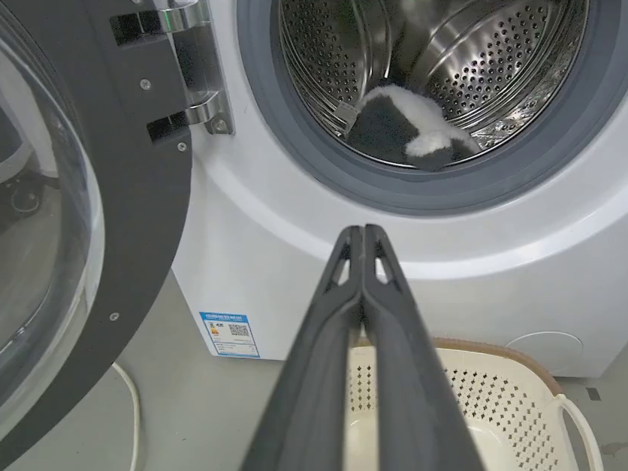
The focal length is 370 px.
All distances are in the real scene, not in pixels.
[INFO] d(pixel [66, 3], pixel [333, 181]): 0.254 m
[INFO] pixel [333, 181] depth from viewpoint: 0.413 m
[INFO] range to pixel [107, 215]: 0.322 m
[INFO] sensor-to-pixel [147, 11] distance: 0.299 m
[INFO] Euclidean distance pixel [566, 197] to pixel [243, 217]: 0.360 m
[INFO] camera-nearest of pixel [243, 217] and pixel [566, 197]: pixel [566, 197]
